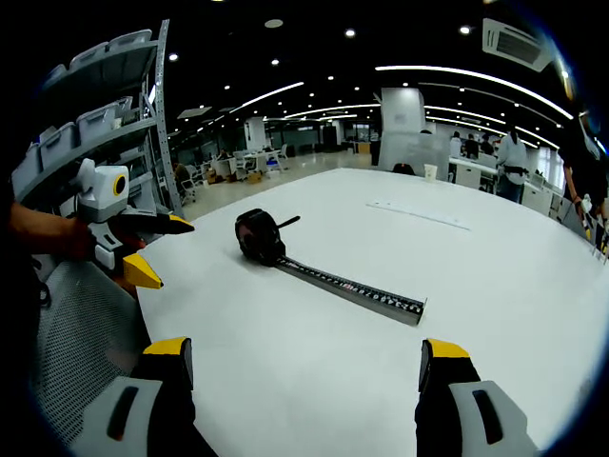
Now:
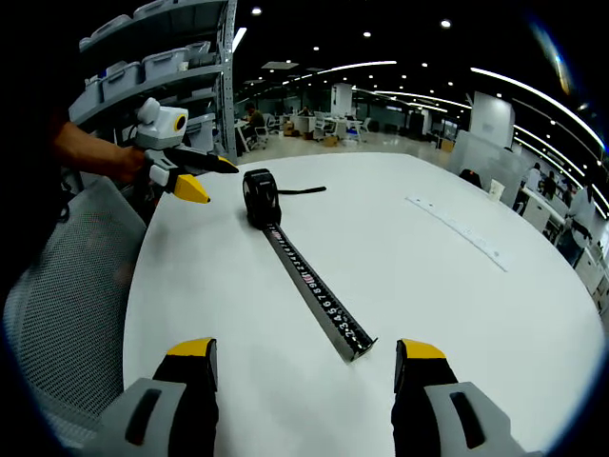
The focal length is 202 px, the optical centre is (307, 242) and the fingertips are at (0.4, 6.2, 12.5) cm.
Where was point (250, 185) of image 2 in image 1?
[250, 226]
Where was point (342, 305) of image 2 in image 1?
[387, 292]
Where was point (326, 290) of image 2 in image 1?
[368, 288]
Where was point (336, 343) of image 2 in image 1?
[396, 318]
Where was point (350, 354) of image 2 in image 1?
[414, 318]
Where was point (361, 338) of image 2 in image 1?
[415, 305]
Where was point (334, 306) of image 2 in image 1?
[381, 295]
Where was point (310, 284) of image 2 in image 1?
[353, 289]
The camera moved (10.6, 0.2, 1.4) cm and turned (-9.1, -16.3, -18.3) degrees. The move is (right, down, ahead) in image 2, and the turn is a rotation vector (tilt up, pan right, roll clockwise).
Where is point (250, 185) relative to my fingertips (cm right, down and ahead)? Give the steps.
Same point in image 1: (250, 226)
Lens distortion: small
With the camera's turn undone = (250, 226) rotated by (9.1, 16.3, 18.3) degrees = (320, 186)
Parallax in x = 320 − 250 = 70 px
Pixels from centre = 320 − 307 = 13 px
Depth = (focal length × move right − pixels from centre × move ahead) ÷ parallax = (202 × 10.6 − 13 × 1.4) ÷ 70 = (2141.2 − 18.2) ÷ 70 = 2123 ÷ 70 = 30.3 cm
Right of the camera ≈ -9.1 cm
Down from the camera ≈ -9.2 cm
From the fingertips = (right, down, depth) − fingertips = (-9.1, -9.2, 30.3) − (0.4, 6.2, 12.5) = (-9.5, -15.4, 17.8) cm
Between the fingers? no
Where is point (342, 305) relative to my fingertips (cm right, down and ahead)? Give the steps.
Same point in image 1: (387, 292)
Lens distortion: small
With the camera's turn undone = (387, 292) rotated by (9.1, 16.3, 18.3) degrees = (440, 299)
Parallax in x = 440 − 342 = 98 px
Pixels from centre = 440 − 307 = 133 px
Depth = (focal length × move right − pixels from centre × move ahead) ÷ parallax = (202 × 10.6 − 133 × 1.4) ÷ 98 = (2141.2 − 186.2) ÷ 98 = 1955 ÷ 98 = 19.9 cm
Right of the camera ≈ 3.5 cm
Down from the camera ≈ 6.4 cm
From the fingertips = (right, down, depth) − fingertips = (3.5, 6.4, 19.9) − (0.4, 6.2, 12.5) = (3.1, 0.2, 7.4) cm
Between the fingers? no
